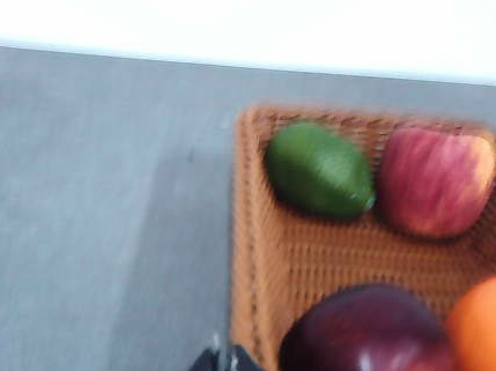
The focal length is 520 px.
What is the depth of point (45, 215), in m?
0.373
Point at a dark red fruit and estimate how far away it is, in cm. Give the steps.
Location: (370, 355)
Endpoints: (286, 335), (456, 369)
Size in the image = sqrt((456 - 286)**2 + (369 - 335)**2) = 173 px
Actual size ~ 6.7 cm
Depth = focal length * actual size / size in the image = 520 * 6.7 / 173 = 20.1 cm
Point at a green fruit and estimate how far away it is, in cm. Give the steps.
Location: (319, 170)
Endpoints: (267, 147), (374, 197)
Size in the image = sqrt((374 - 267)**2 + (197 - 147)**2) = 118 px
Actual size ~ 8.1 cm
Depth = focal length * actual size / size in the image = 520 * 8.1 / 118 = 35.7 cm
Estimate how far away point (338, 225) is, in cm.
36.9
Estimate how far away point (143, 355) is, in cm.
27.2
